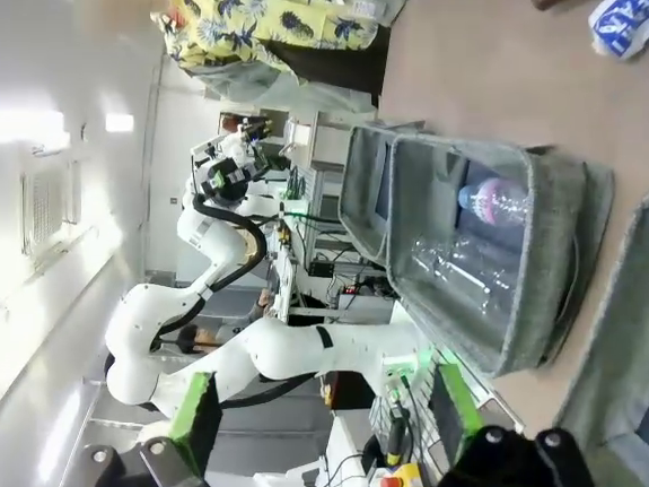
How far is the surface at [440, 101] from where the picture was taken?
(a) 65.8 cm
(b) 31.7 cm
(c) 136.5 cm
a
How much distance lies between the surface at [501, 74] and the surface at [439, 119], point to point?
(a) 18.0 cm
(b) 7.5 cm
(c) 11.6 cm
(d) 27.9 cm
a
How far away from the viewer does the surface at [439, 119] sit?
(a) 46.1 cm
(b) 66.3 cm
b
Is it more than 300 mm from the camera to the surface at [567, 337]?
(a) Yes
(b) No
a
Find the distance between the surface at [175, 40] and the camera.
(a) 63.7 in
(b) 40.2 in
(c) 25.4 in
b
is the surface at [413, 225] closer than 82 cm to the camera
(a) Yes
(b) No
a
